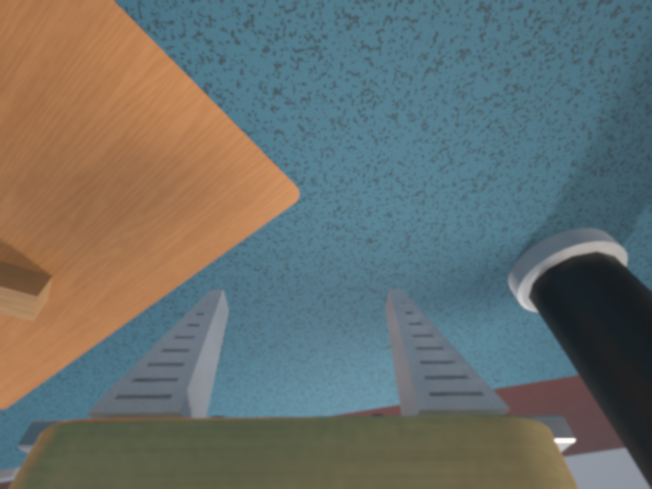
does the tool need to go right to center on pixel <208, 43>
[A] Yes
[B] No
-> [B] No
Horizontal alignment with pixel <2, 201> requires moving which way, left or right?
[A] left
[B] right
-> [A] left
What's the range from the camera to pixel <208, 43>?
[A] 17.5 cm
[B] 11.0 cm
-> [A] 17.5 cm
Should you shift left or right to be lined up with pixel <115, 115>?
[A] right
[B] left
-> [B] left
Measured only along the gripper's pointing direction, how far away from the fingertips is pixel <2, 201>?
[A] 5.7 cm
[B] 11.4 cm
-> [B] 11.4 cm
